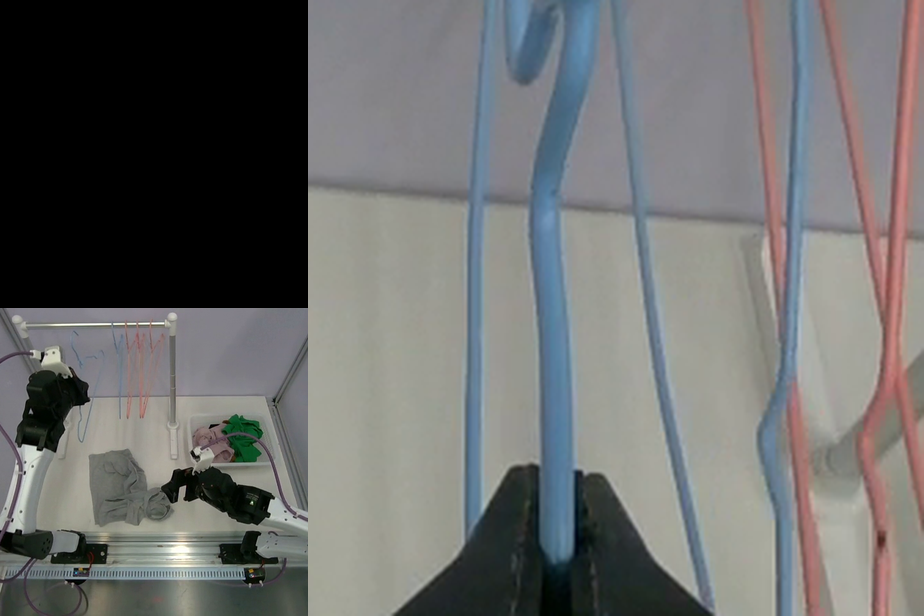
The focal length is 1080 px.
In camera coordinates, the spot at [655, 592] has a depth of 9.7 centimeters.
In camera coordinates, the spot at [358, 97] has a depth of 62.3 centimeters.
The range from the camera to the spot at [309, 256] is 65.8 centimeters.
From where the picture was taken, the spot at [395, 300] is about 65.8 centimeters away.
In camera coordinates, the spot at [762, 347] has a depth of 71.8 centimeters.
